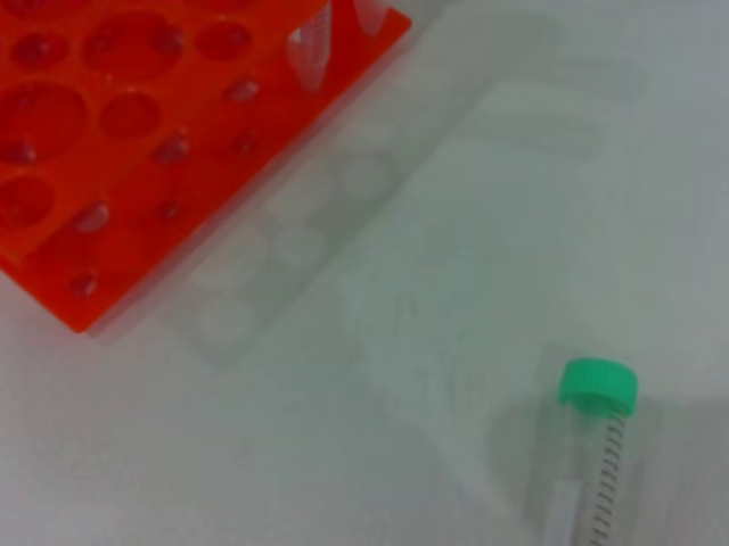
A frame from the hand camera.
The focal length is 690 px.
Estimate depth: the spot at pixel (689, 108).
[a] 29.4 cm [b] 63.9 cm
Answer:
a
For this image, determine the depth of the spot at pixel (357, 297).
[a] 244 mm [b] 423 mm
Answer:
a
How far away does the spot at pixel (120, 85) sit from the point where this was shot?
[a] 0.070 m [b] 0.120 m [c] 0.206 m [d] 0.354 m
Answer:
c
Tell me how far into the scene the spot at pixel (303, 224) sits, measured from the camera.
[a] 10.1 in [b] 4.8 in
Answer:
a
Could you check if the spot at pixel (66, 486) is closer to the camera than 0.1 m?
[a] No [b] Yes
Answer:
a
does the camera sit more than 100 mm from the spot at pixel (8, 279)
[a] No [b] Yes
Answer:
b
